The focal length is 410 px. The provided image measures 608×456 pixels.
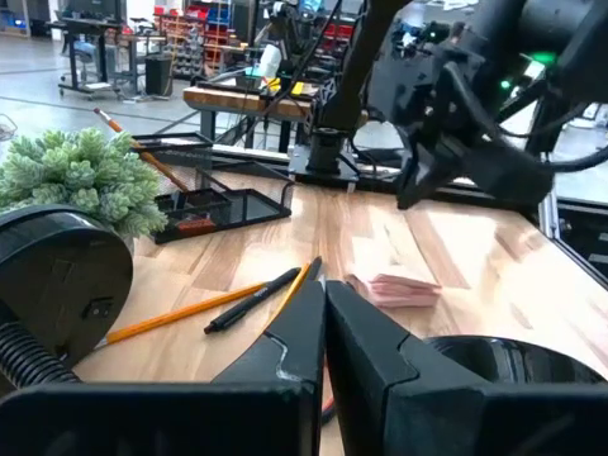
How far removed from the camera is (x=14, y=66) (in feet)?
17.27

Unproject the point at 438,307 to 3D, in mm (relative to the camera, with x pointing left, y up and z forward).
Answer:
(-137, -81, 421)

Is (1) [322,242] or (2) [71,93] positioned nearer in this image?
(1) [322,242]

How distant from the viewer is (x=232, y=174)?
71.5cm

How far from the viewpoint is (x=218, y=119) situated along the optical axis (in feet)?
6.99

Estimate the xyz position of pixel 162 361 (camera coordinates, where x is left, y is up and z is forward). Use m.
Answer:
(0.105, -0.099, 0.300)

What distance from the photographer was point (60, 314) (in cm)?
24.3

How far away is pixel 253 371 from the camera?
6.0 centimetres

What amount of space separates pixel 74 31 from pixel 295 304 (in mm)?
5635

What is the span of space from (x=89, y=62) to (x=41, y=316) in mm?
5467

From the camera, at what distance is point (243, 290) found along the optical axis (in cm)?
39.3

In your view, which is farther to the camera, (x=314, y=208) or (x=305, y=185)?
(x=305, y=185)

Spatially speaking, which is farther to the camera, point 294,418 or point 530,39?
point 530,39

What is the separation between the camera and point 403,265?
0.49 meters

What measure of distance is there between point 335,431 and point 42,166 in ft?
0.91

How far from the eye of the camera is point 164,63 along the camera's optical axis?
470.3 cm

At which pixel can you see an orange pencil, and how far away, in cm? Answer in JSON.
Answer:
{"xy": [196, 310], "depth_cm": 35.9}

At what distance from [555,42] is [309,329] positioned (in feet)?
1.06
